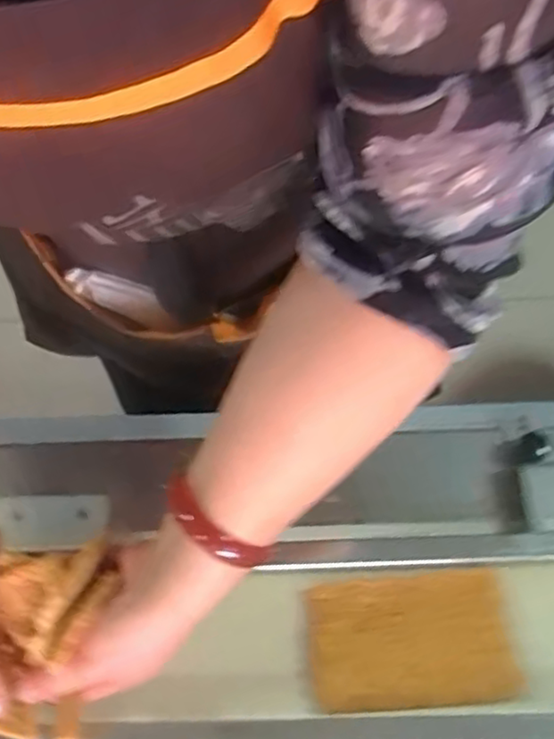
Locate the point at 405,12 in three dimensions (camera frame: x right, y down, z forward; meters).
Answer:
(0.034, -0.094, 0.193)

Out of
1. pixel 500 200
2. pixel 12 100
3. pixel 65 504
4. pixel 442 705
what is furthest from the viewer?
pixel 65 504

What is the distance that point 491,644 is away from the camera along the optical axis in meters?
0.439

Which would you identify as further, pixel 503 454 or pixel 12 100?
pixel 503 454

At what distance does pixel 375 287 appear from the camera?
0.928 ft

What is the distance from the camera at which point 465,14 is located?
192 mm

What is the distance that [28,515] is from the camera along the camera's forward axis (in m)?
0.477

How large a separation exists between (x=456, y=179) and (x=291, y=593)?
0.318 m

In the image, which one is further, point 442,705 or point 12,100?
point 442,705

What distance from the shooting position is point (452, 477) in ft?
1.680

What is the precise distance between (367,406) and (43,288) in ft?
1.166

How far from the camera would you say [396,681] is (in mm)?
429

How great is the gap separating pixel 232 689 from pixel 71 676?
12.1 cm

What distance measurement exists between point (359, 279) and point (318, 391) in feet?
0.172

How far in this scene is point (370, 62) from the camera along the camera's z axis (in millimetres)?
212

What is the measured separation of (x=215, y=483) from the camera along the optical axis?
0.334 metres

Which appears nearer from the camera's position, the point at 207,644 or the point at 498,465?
the point at 207,644

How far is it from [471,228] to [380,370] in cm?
6.9

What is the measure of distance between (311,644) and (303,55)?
359 millimetres

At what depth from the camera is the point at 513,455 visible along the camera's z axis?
0.508 meters

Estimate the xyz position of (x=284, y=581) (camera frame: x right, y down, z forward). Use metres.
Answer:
(0.005, 0.152, 0.465)

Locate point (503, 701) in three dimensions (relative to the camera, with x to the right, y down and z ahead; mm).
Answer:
(147, 215, 419)

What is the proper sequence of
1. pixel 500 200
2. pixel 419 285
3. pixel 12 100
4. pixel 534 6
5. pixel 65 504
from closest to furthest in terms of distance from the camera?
1. pixel 534 6
2. pixel 12 100
3. pixel 500 200
4. pixel 419 285
5. pixel 65 504
